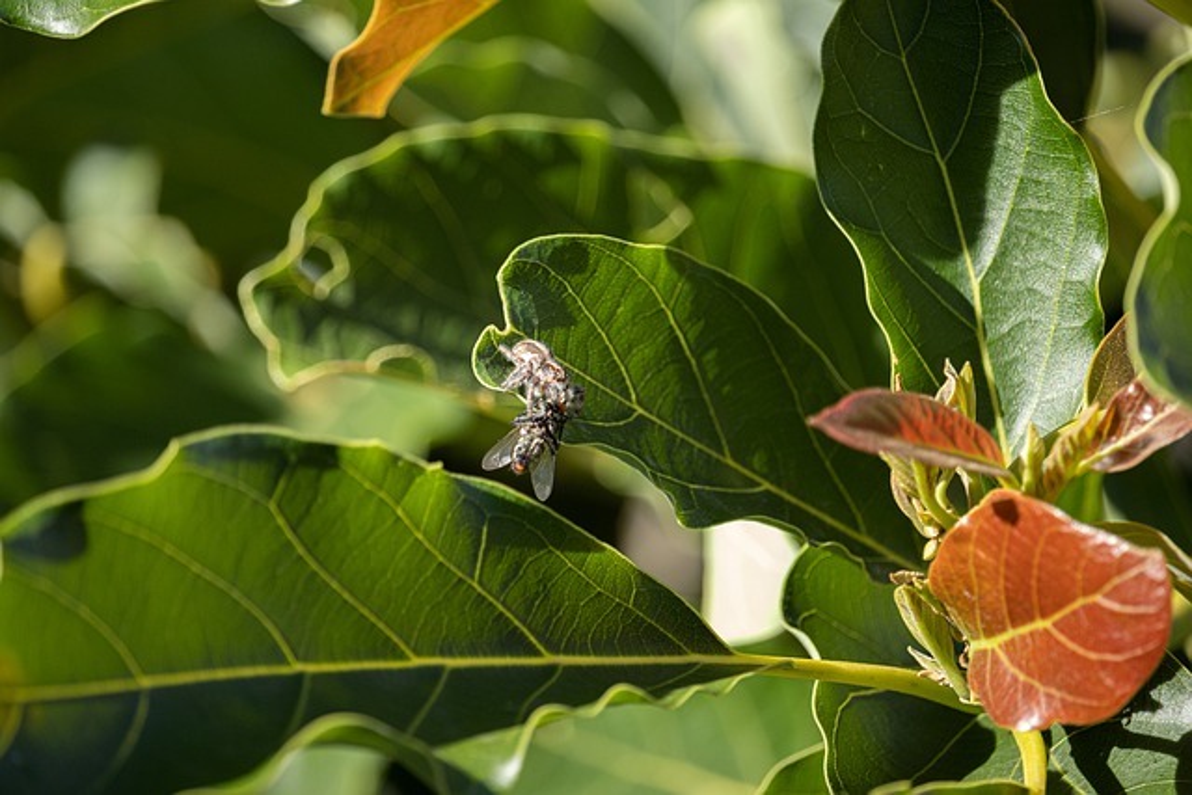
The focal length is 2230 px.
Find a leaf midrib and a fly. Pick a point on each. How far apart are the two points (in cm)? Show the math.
Leaf midrib: at (704, 447), depth ≈ 27.7 cm
Fly: at (537, 416), depth ≈ 26.6 cm
Offset across the image ≈ 2.1 cm
Depth offset = 27.7 - 26.6 = 1.1 cm
Total distance = sqrt(offset across the image^2 + depth offset^2) = sqrt(2.1^2 + 1.1^2) = 2.4 cm
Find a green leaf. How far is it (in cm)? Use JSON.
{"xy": [516, 188], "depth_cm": 35.6}
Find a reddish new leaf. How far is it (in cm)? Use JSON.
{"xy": [1051, 611], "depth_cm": 22.9}
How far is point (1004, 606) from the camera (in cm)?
23.4
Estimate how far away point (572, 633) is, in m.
0.263
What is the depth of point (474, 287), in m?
0.359
